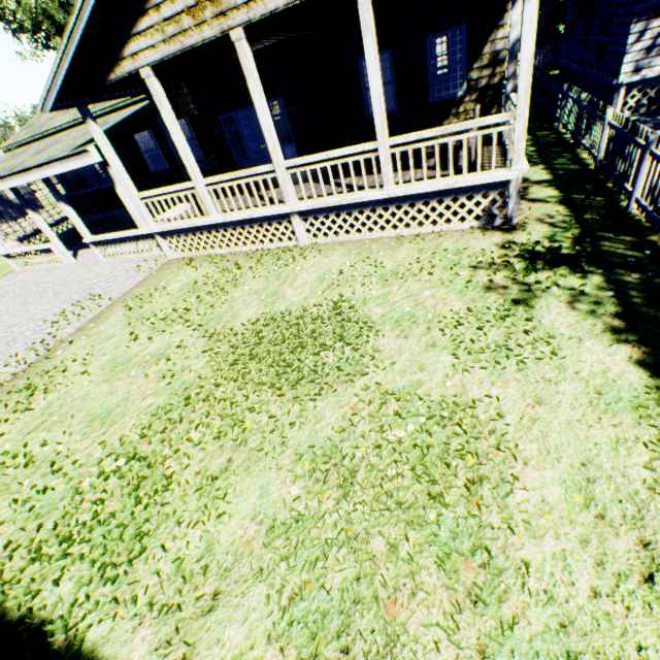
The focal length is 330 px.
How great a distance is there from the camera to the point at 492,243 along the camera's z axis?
6.63 meters

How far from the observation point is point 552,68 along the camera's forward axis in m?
22.2

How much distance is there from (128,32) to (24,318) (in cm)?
832

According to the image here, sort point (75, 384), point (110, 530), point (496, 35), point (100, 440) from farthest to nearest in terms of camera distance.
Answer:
point (496, 35), point (75, 384), point (100, 440), point (110, 530)

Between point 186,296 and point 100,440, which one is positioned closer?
point 100,440

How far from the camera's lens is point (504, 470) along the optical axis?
323 cm

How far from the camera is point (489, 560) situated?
271 cm

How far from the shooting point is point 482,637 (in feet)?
7.81

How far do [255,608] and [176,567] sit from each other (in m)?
0.94

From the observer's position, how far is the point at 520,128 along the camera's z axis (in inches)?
235

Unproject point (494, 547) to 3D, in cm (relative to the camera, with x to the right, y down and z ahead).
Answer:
(138, 183, 278)

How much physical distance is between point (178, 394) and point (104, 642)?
296cm

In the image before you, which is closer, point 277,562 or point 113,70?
point 277,562

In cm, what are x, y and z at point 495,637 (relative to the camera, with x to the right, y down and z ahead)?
(116, 217, 232)

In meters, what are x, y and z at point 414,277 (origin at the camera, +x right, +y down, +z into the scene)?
(1.62, -1.00, 6.36)

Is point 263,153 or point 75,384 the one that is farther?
point 263,153

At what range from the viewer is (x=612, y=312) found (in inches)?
175

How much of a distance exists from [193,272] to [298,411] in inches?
265

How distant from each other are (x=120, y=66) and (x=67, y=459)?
829 cm

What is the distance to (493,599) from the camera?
2.52m

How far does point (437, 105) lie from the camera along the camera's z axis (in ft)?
33.3

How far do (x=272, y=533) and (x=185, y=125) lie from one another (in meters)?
27.8

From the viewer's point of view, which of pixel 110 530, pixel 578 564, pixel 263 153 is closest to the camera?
pixel 578 564
